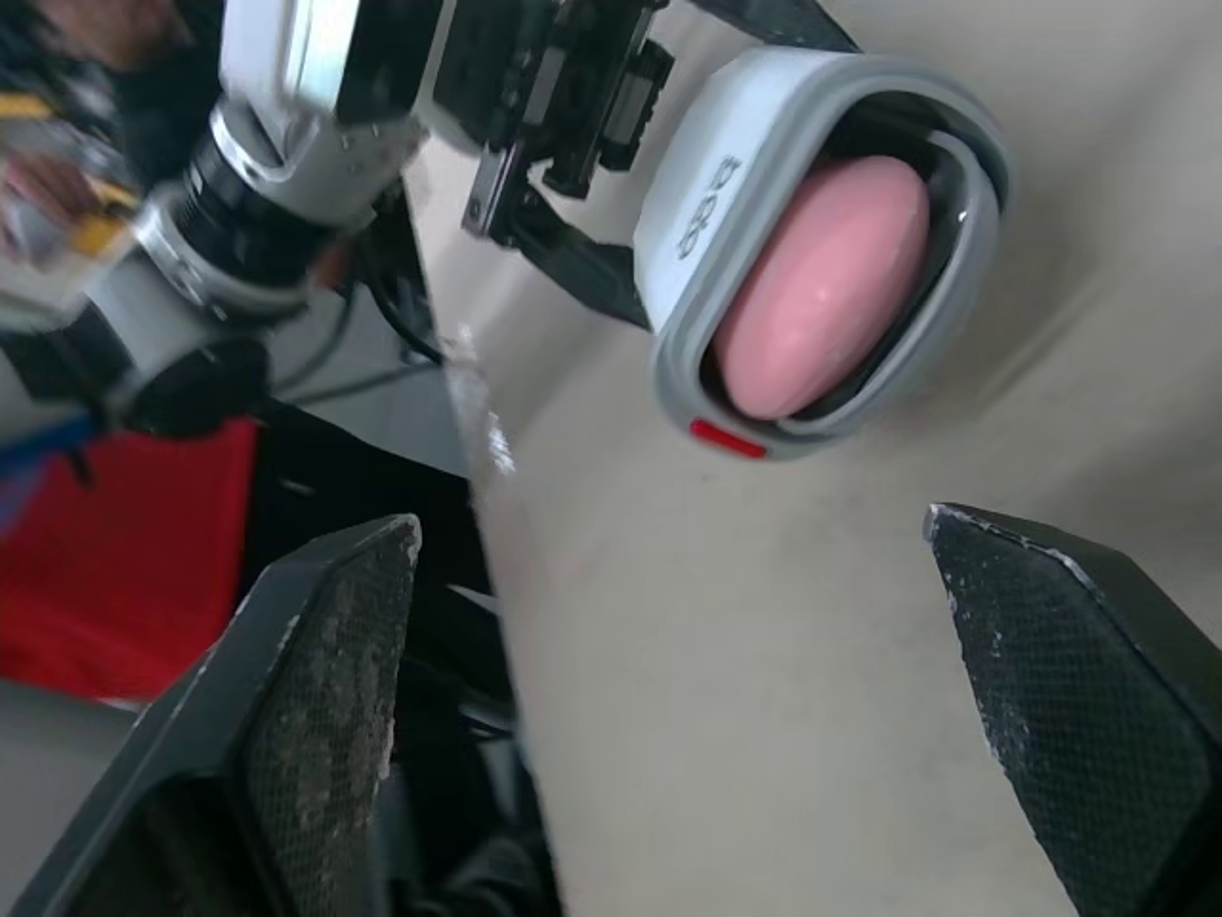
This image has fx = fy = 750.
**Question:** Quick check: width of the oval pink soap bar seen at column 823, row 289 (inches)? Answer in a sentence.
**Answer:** The physical width of the oval pink soap bar seen at column 823, row 289 comes out to 1.0 in.

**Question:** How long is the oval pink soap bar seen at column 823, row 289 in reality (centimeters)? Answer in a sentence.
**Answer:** At full length, the oval pink soap bar seen at column 823, row 289 measures close to 4.8 cm.

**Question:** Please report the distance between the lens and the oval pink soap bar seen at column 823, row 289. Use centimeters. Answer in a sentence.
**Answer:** The oval pink soap bar seen at column 823, row 289 appears at a camera distance of 12.0 cm.

